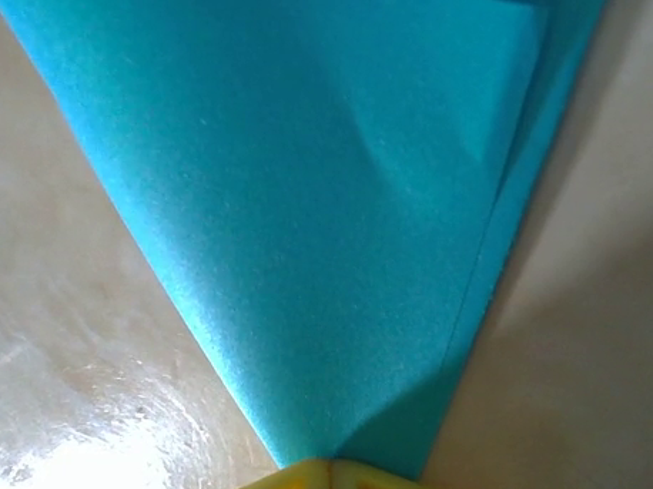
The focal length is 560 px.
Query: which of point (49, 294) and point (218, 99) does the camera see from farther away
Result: point (49, 294)
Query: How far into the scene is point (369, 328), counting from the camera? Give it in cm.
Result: about 7.8 cm
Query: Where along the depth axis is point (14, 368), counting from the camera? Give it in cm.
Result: about 13.6 cm
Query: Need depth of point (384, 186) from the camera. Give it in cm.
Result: about 7.0 cm
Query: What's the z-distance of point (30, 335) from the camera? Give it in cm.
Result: about 12.8 cm
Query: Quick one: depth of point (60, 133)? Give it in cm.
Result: about 10.1 cm
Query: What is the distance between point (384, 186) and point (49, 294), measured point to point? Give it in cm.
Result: about 8.4 cm
